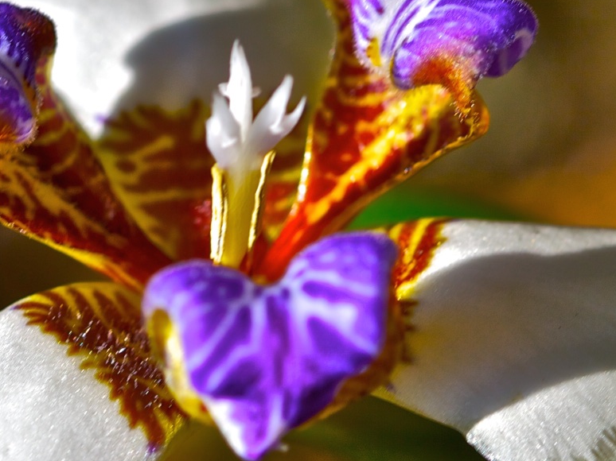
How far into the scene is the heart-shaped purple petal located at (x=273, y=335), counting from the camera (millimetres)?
about 103 millimetres

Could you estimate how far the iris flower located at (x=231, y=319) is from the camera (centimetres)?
about 10.4 centimetres

